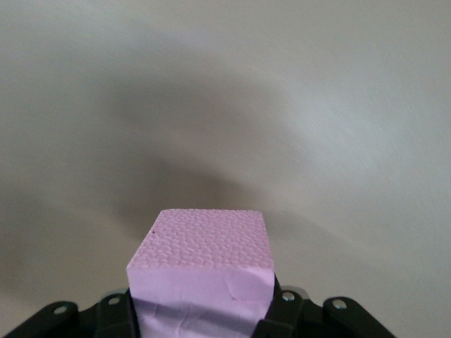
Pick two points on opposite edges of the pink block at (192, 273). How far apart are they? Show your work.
True span ≈ 5.8 cm
Edge pixels: (127, 273), (273, 273)
Span in pixels = 273 - 127 = 146 px
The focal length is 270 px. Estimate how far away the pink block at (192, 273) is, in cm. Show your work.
Distance = focal length · true span / span in pixels = 270 · 5.8 / 146 = 10.7 cm
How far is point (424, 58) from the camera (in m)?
0.181
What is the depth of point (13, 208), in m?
0.237
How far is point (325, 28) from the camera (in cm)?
18.3
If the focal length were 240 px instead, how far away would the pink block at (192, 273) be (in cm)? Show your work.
Distance = focal length · true span / span in pixels = 240 · 5.8 / 146 = 9.5 cm
